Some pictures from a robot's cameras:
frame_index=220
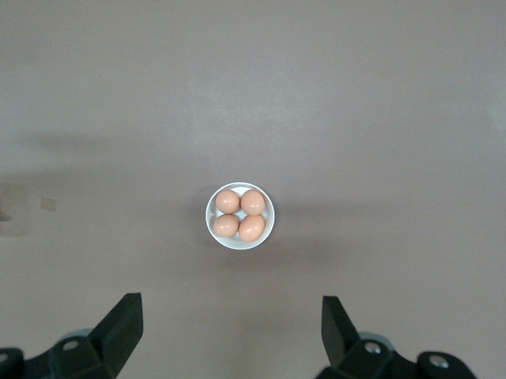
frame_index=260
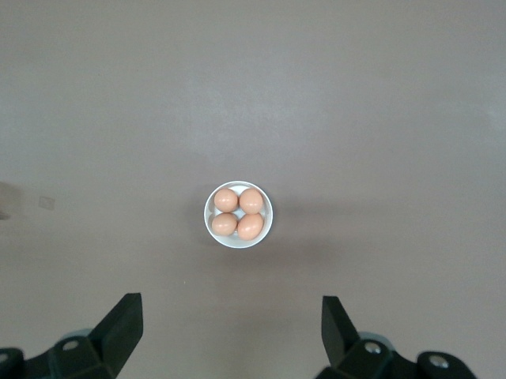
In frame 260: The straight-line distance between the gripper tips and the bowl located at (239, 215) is 15.4 inches.
